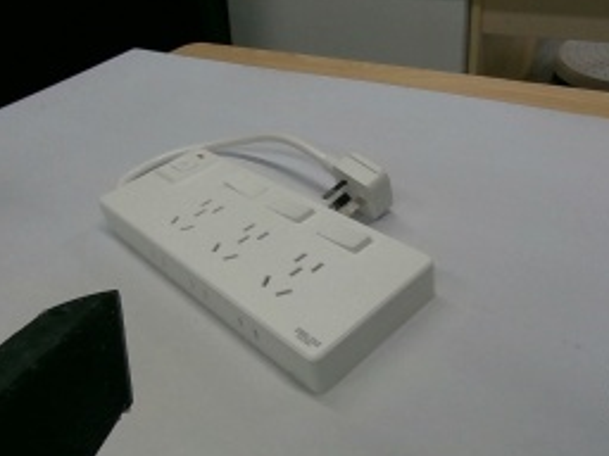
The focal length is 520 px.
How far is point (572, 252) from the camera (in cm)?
28.5
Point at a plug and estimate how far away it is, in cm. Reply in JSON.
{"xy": [360, 195], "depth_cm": 31.7}
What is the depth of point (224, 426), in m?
0.23
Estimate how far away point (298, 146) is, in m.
0.36
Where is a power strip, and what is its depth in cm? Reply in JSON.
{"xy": [315, 286], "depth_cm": 25.2}
